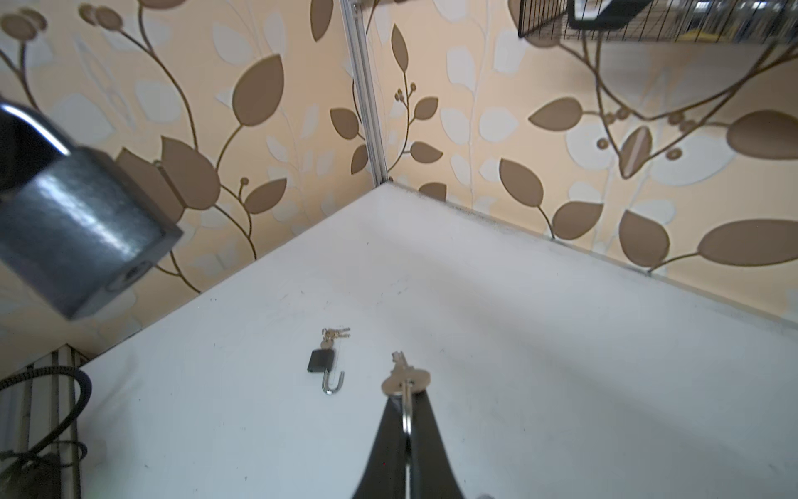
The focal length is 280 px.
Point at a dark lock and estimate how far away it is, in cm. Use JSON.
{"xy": [322, 357], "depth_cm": 40.2}
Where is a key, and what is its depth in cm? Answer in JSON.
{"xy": [405, 373], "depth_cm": 9.4}
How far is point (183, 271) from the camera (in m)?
0.578
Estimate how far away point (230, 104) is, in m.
0.543
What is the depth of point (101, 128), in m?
0.433
